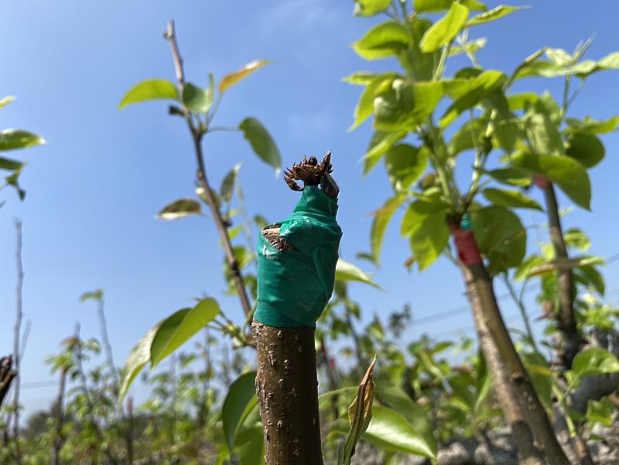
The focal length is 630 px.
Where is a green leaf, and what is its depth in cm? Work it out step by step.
Location: (391, 433)
Endpoints: (338, 420), (436, 452)
Size in the image = √((436 − 338)² + (452 − 420)²) = 103 px
Actual size ≈ 6.3 cm
Depth = focal length × actual size / size in the image = 630 × 6.3 / 103 = 38.5 cm
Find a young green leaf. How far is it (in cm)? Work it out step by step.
Location: (559, 174)
Endpoints: (518, 153), (590, 191)
Size in the image = √((590 − 518)² + (191 − 153)²) = 81 px
Actual size ≈ 6.8 cm
Depth = focal length × actual size / size in the image = 630 × 6.8 / 81 = 52.9 cm
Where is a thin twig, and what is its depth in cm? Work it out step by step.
Location: (203, 179)
Endpoints: (169, 23), (245, 314)
Size in the image = √((245 − 169)² + (314 − 23)²) = 301 px
Actual size ≈ 24.4 cm
Depth = focal length × actual size / size in the image = 630 × 24.4 / 301 = 51.1 cm
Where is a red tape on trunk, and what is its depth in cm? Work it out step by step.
Location: (466, 246)
Endpoints: (454, 225), (476, 264)
Size in the image = √((476 − 454)² + (264 − 225)²) = 45 px
Actual size ≈ 3.8 cm
Depth = focal length × actual size / size in the image = 630 × 3.8 / 45 = 53.2 cm
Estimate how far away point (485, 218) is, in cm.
59.0
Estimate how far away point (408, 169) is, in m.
0.593
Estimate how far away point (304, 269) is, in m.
0.286
